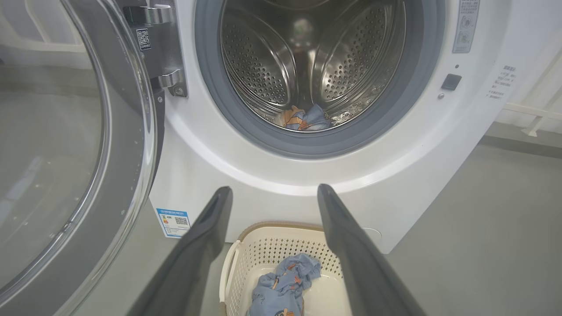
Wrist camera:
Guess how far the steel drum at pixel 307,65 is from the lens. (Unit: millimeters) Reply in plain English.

The estimated depth of the steel drum at pixel 307,65 from the camera is 583 millimeters.

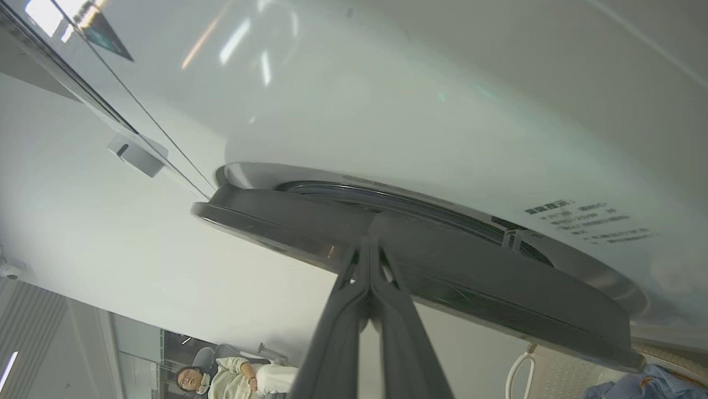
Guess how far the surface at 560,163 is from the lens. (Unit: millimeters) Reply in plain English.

The estimated depth of the surface at 560,163 from the camera is 91 millimeters.

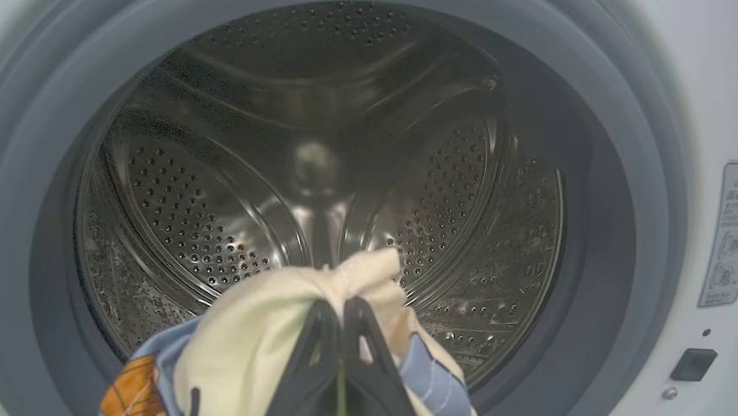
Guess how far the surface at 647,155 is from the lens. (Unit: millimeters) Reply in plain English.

The estimated depth of the surface at 647,155 from the camera is 174 millimeters.

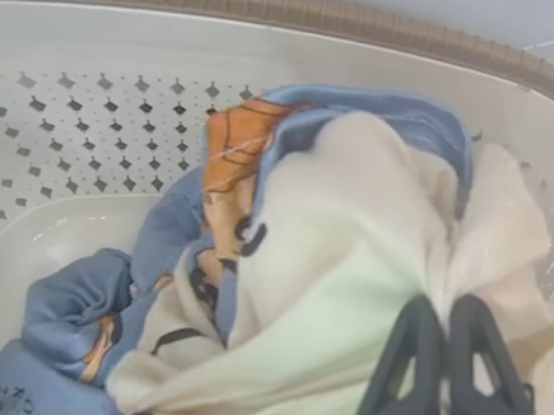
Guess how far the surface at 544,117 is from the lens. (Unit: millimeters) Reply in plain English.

The estimated depth of the surface at 544,117 from the camera is 234 millimeters.

